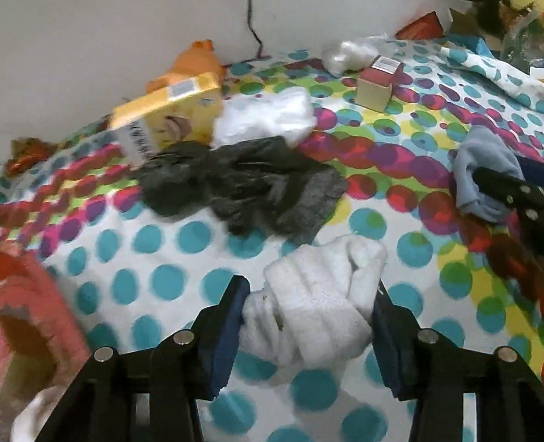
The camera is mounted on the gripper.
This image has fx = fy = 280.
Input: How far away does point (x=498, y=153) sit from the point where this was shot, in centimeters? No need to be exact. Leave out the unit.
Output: 14
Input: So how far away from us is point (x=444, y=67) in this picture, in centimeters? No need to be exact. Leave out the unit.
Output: 27
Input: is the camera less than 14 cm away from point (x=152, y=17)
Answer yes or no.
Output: No
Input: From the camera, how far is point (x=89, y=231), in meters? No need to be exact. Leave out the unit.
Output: 0.19
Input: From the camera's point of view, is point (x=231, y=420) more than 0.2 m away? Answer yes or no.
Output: No
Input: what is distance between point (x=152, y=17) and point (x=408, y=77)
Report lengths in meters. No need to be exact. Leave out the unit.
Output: 0.28
